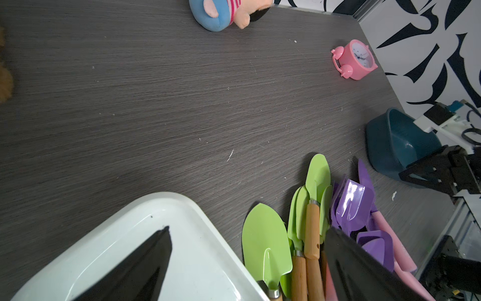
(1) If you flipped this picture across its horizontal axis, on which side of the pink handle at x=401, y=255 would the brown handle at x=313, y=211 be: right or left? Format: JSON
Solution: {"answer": "left"}
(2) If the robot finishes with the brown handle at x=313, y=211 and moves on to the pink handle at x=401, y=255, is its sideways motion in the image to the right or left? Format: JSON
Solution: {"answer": "right"}
